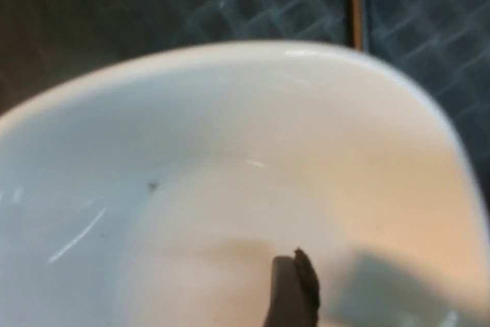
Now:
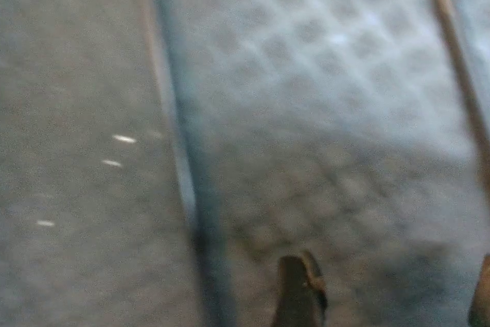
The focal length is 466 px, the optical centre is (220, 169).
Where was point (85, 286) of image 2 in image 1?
out of view
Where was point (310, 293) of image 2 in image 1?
on the gripper
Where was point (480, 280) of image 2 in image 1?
on the gripper
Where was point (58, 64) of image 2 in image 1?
out of view
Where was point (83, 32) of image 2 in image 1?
out of view
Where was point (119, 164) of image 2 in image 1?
out of view
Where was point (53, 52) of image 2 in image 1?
out of view
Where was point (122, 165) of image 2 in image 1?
out of view
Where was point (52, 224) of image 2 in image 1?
out of view
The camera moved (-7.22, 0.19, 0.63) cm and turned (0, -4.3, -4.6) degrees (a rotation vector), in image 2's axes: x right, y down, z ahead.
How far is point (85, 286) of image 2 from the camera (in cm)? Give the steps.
Same point in image 1: out of view, so can't triangulate
Depth ≈ 16.0 cm
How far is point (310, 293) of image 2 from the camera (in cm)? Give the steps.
Same point in image 1: it moves with the camera, so can't triangulate
Depth ≈ 9.3 cm
